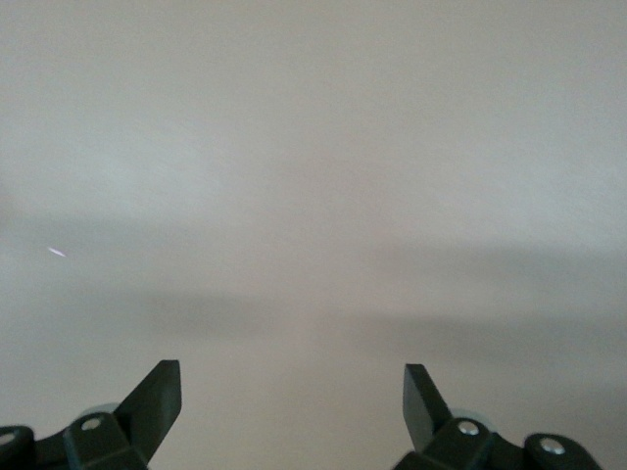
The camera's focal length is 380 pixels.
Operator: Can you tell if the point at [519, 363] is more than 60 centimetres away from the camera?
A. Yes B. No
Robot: B.
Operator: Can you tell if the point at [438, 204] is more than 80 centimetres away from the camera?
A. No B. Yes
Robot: A.
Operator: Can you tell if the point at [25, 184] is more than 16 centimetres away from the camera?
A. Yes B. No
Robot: A.
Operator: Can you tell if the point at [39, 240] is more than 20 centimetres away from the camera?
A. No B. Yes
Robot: B.
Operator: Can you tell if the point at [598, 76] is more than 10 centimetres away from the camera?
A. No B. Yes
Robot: B.
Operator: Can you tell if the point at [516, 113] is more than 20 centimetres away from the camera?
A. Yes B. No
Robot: A.
